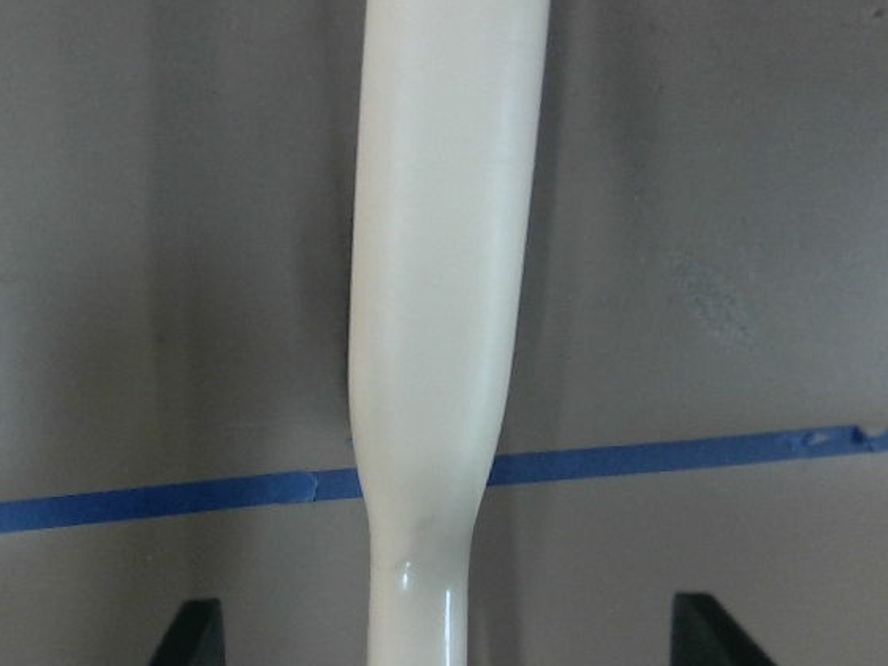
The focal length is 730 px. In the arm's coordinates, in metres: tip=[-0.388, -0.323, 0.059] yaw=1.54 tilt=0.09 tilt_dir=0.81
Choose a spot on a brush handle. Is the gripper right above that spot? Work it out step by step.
Brush handle: pixel (453, 37)
Spot straight below the gripper: (438, 597)
Error right in the picture ≈ 0.004 m
Error up in the picture ≈ 0.121 m
Picture right, in the arm's axes = (cos(yaw), sin(yaw)) = (cos(1.54), sin(1.54)) = (0.031, 1.000)
Picture up, in the arm's axes = (-sin(yaw), cos(yaw)) = (-1.000, 0.031)
Move = error right * picture right + error up * picture up = 0.004 * (0.031, 1.000) + 0.121 * (-1.000, 0.031) = (-0.121, 0.008) m
New position = tip + move = (-0.388, -0.323) + (-0.121, 0.008) = (-0.509, -0.315) m
Length of the move = sqrt((-0.121)^2 + 0.008^2) = 0.121 m
Lined up (within 0.02 m)? 0.121 >= 0.02, so no
